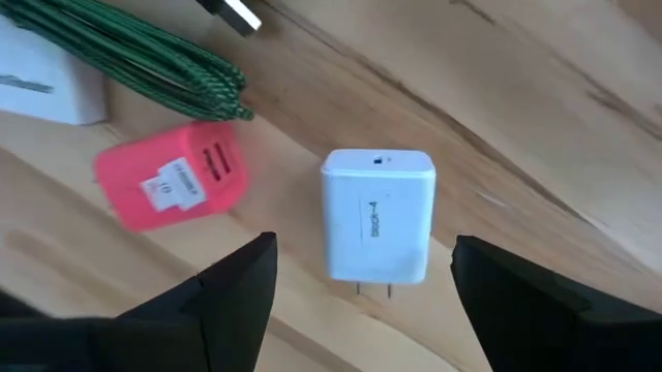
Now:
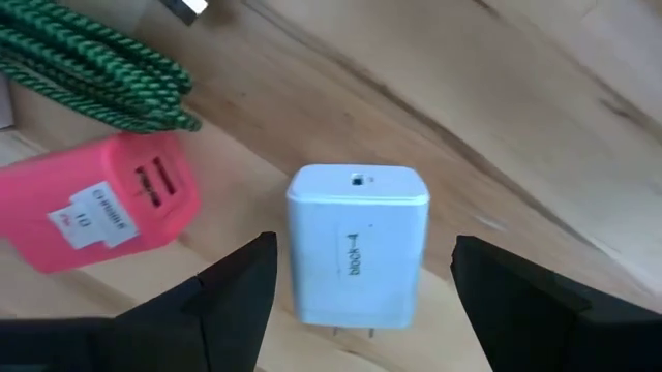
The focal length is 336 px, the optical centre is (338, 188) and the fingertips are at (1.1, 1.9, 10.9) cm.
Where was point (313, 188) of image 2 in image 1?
[342, 165]
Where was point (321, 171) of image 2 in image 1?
[348, 153]
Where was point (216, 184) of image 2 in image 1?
[262, 166]
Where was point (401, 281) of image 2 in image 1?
[413, 242]
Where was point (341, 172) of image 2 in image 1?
[365, 154]
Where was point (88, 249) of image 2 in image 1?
[167, 211]
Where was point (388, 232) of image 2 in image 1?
[402, 200]
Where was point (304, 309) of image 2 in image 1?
[333, 266]
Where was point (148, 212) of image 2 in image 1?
[212, 184]
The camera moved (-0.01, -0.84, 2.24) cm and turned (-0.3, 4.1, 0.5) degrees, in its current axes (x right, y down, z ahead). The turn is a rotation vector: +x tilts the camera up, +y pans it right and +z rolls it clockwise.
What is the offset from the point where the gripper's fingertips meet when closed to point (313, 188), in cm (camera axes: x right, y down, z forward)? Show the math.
Same point in image 1: (342, 165)
Lens distortion: small
Corrected for the turn = (342, 165) rotated by (0.3, -4.1, -0.5) degrees = (318, 163)
Parallax in y = 163 - 188 = -25 px
Pixels from centre = 163 - 188 = -25 px
Depth = (focal length * move down - pixels from centre * move ahead) / parallax = (336 * (-0.84) - (-25) * 2.24) / (-25) = (-282.24 - (-56)) / (-25) = -226.24 / (-25) = 9.0 cm
Right of the camera = (x - centre x) * depth / focal length = (313 - 338) * 9.0 / 336 = -0.7 cm
Down from the camera = (y - centre y) * depth / focal length = (188 - 188) * 9.0 / 336 = 0.0 cm
From the fingertips = (right, down, depth) - fingertips = (-0.7, 0.0, 9.0) - (1.1, 1.9, 10.9) = (-1.8, -1.9, -1.9) cm
Is that point where the fingertips would close? no
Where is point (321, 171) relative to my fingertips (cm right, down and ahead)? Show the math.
Same point in image 1: (348, 153)
Lens distortion: small
Corrected for the turn = (348, 153) rotated by (0.3, -4.1, -0.5) degrees = (324, 151)
Parallax in y = 151 - 171 = -20 px
Pixels from centre = 151 - 188 = -37 px
Depth = (focal length * move down - pixels from centre * move ahead) / parallax = (336 * (-0.84) - (-37) * 2.24) / (-20) = (-282.24 - (-82.88)) / (-20) = -199.36 / (-20) = 10.0 cm
Right of the camera = (x - centre x) * depth / focal length = (321 - 338) * 10.0 / 336 = -0.5 cm
Down from the camera = (y - centre y) * depth / focal length = (171 - 188) * 10.0 / 336 = -0.5 cm
From the fingertips = (right, down, depth) - fingertips = (-0.5, -0.5, 10.0) - (1.1, 1.9, 10.9) = (-1.6, -2.4, -0.9) cm
Is that point where the fingertips would close? no
